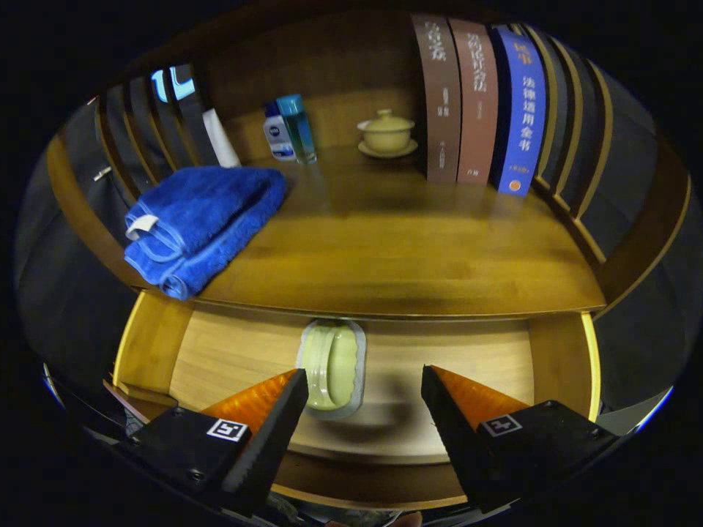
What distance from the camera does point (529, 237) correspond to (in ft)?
0.595

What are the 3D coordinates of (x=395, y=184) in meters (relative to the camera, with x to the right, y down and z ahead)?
(0.051, -0.109, 0.270)

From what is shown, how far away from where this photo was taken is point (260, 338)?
279 millimetres

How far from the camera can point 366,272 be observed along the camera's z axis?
0.185 metres

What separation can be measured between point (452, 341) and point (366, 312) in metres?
0.139

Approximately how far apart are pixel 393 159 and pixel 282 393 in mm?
348

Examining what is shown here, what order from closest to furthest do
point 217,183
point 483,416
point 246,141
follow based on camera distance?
1. point 483,416
2. point 217,183
3. point 246,141

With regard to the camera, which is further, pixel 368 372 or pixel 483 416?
pixel 368 372

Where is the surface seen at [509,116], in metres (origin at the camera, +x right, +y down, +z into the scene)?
(0.149, -0.169, 0.150)

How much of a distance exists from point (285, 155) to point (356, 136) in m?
0.126

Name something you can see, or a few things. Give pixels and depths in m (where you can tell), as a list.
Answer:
- folded blue towel [201, 222]: 0.191 m
- wooden drawer [227, 351]: 0.274 m
- countertop [387, 249]: 0.199 m
- clear dish [330, 368]
- saucer [388, 154]: 0.299 m

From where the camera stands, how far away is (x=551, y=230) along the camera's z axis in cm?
18.3

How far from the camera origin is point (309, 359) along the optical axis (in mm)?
233

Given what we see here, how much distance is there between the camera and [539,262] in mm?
161

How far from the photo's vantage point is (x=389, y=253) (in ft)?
0.640

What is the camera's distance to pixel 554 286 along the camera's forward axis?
14.2 cm

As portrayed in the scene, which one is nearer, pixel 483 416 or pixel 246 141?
pixel 483 416

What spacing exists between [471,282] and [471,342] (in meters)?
0.116
